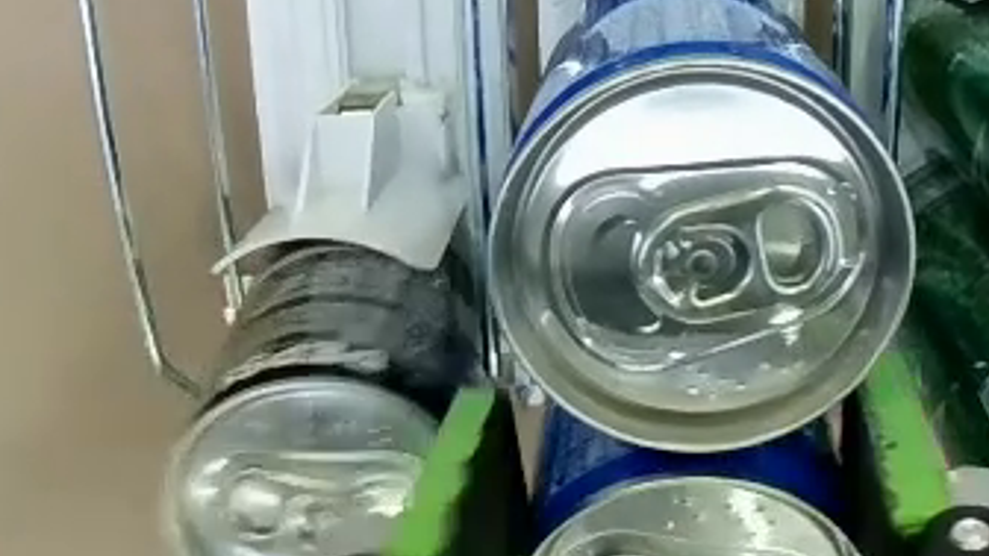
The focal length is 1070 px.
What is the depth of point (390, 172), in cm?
23.5
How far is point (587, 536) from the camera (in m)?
0.14
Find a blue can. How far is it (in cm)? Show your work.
Position in the image: (699, 242)
Edges: (522, 139), (907, 293)
Apparent size = √((907 - 522)² + (293 - 139)²) = 415 px
Physical size ≈ 5.0 cm
Depth = focal length × physical size / apparent size = 1070 × 5.0 / 415 = 12.9 cm
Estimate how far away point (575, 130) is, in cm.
12.2
